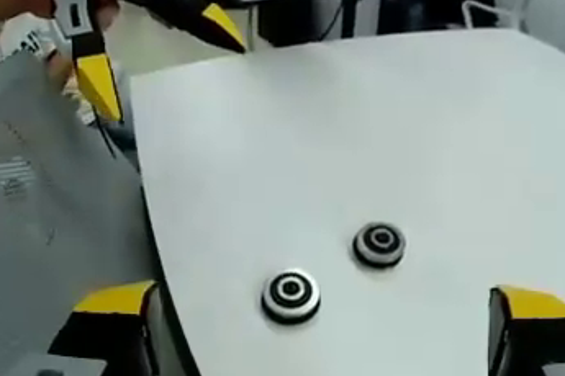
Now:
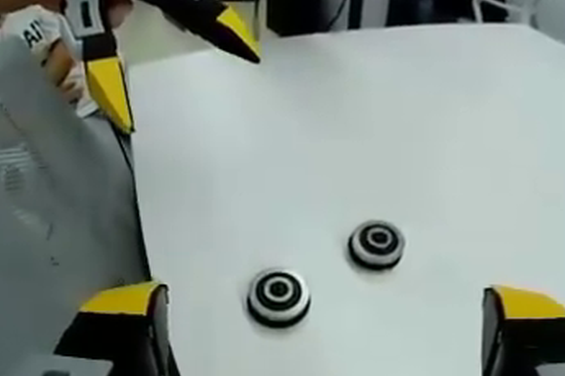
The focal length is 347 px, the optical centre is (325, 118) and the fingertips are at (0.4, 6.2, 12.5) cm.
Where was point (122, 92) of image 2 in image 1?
[110, 86]
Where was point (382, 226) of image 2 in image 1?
[384, 227]
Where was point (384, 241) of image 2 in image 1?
[386, 241]
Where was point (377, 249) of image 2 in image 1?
[380, 248]
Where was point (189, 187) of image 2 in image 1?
[195, 192]
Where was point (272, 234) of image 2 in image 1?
[275, 237]
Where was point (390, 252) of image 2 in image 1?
[392, 251]
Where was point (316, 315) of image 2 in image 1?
[325, 313]
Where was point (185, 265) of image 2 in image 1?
[196, 266]
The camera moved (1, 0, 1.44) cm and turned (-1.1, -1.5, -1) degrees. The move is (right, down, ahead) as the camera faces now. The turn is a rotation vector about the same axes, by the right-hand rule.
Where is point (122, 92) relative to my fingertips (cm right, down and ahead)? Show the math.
Same point in image 1: (110, 86)
Lens distortion: too large to triangulate
Estimated depth ≈ 20.7 cm
Right of the camera ≈ -13.8 cm
Down from the camera ≈ -1.8 cm
Offset = (right, down, depth) - fingertips = (-13.8, -1.8, 20.7) - (0.4, 6.2, 12.5) = (-14.2, -8.0, 8.2) cm
Would closing now pinch that exact spot? no
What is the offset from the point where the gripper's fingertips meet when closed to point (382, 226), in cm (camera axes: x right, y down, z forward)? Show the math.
Same point in image 1: (384, 227)
Lens distortion: small
With the camera's turn undone = (384, 227) rotated by (1.1, 1.5, 1) degrees = (391, 221)
Disparity in x = 391 - 382 = 9 px, too small to triangulate
Estimated depth ≈ 26.9 cm
Right of the camera ≈ 4.6 cm
Down from the camera ≈ 8.8 cm
Offset = (right, down, depth) - fingertips = (4.6, 8.8, 26.9) - (0.4, 6.2, 12.5) = (4.2, 2.6, 14.4) cm
Would closing now pinch that exact spot? no
